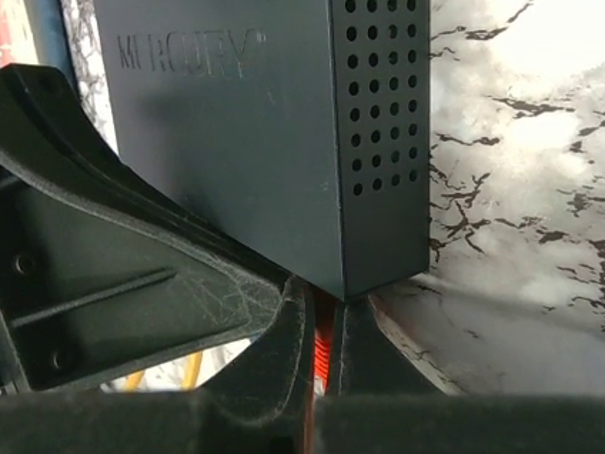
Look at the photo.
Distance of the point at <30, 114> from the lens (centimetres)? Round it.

18 centimetres

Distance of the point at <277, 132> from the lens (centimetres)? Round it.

13 centimetres

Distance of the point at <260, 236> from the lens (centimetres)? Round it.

15 centimetres

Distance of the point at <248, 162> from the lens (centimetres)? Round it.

14 centimetres

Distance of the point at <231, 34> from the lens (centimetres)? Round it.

13 centimetres

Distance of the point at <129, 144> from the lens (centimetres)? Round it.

23 centimetres

